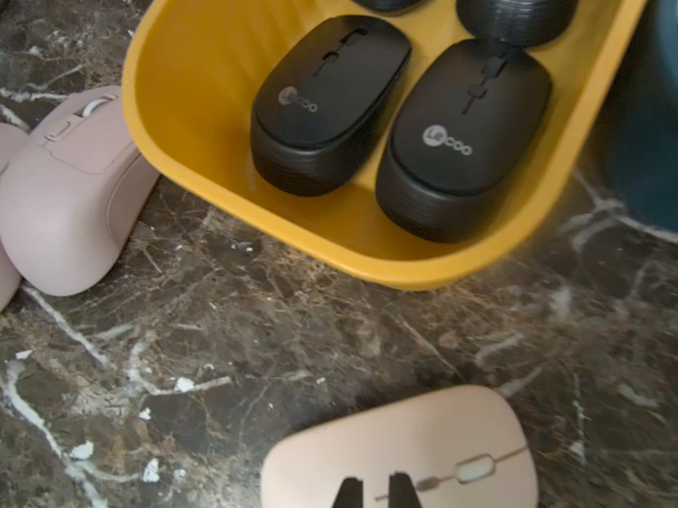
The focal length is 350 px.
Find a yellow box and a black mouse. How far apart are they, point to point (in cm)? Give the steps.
Yellow box: pixel (216, 34), depth ≈ 15.5 cm
Black mouse: pixel (323, 104), depth ≈ 15.7 cm
Offset in the image plane ≈ 5.5 cm
Depth offset = 15.7 - 15.5 = 0.2 cm
Distance = sqrt(offset in the image plane^2 + depth offset^2) = sqrt(5.5^2 + 0.2^2) = 5.5 cm
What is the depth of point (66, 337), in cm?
18.5
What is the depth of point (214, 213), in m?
0.189
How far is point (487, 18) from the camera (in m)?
0.159
